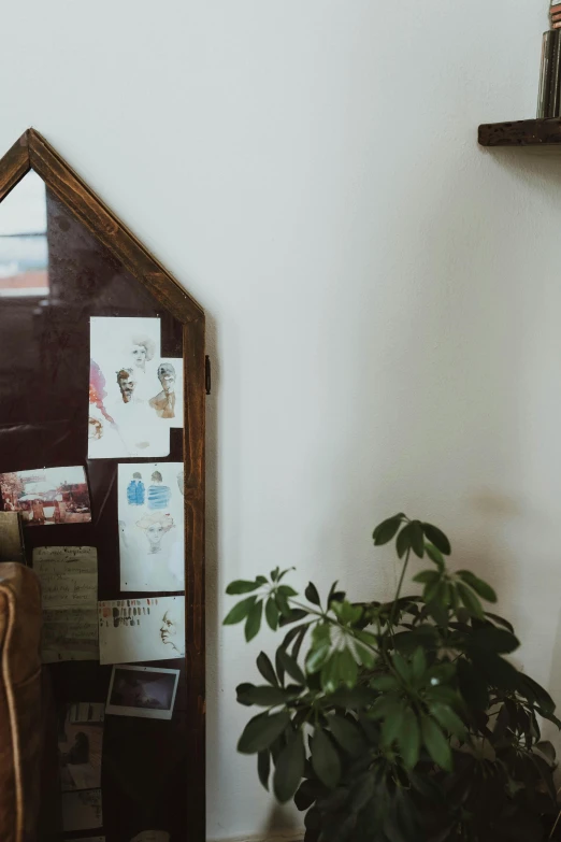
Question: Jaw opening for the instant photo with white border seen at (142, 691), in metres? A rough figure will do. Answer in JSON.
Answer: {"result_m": 0.1}

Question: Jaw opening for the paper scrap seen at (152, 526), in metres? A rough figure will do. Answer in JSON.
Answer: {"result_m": 0.1}

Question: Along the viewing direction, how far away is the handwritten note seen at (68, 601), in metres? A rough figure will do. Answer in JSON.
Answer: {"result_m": 1.5}

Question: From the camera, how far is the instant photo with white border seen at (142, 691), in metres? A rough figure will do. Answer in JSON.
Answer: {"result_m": 1.5}

